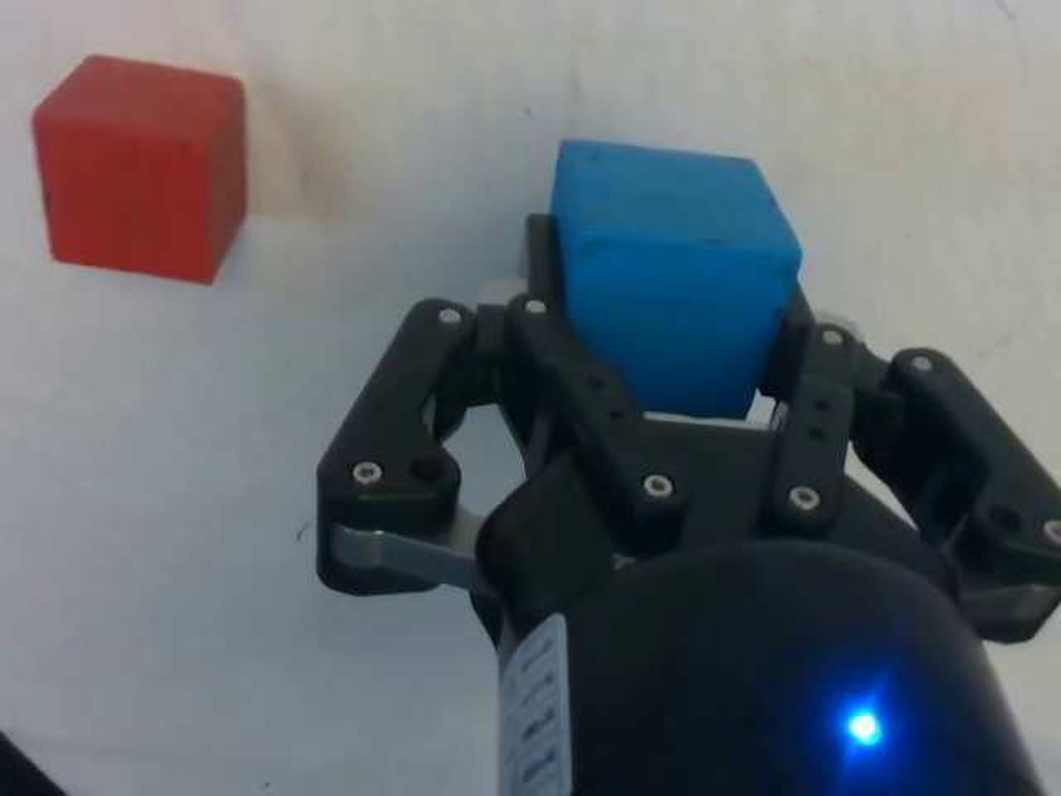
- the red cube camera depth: 0.290 m
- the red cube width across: 0.067 m
